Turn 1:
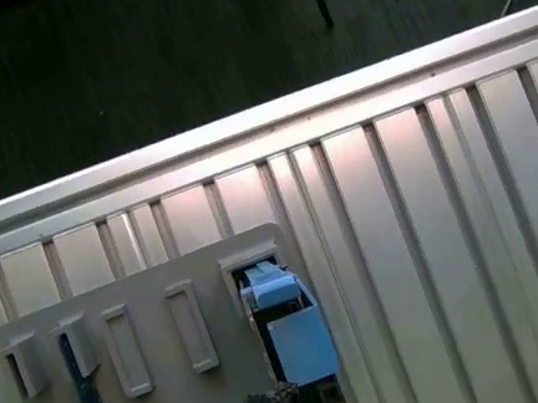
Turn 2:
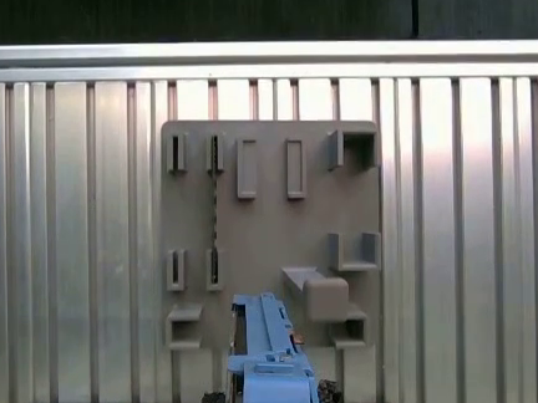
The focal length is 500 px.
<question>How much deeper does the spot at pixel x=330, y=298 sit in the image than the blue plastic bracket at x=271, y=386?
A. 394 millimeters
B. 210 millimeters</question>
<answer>B</answer>
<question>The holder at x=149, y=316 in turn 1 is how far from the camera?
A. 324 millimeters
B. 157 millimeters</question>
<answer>A</answer>
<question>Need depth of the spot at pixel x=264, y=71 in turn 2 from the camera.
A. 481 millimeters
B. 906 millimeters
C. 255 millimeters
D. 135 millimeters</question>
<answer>A</answer>
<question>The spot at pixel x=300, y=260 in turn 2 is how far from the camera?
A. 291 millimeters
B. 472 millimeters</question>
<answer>B</answer>
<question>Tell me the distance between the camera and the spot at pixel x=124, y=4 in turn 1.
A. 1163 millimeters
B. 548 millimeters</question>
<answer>A</answer>
